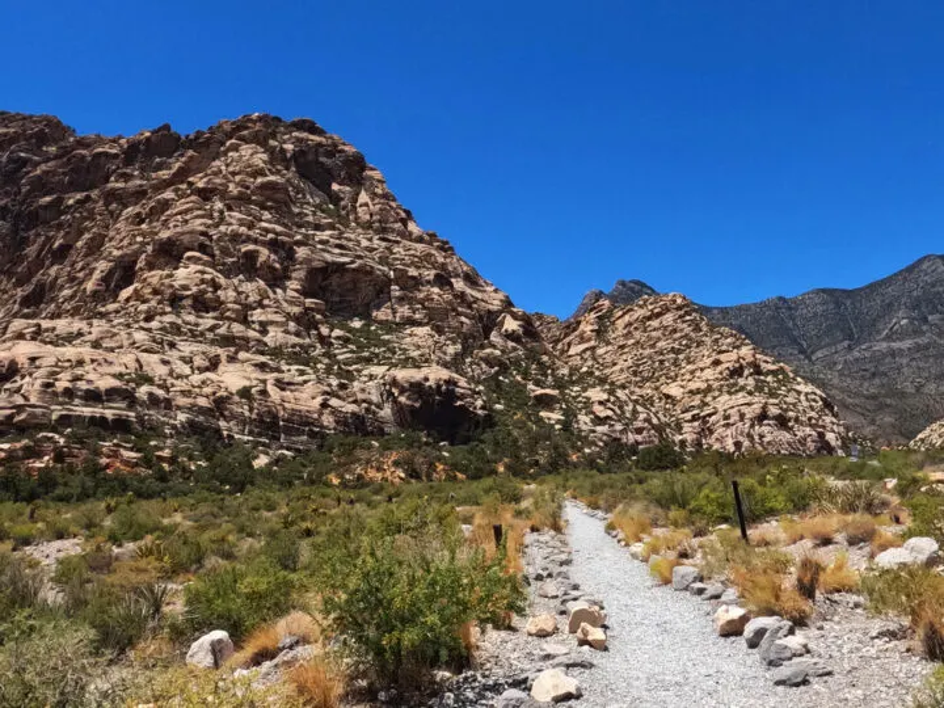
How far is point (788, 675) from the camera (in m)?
5.645
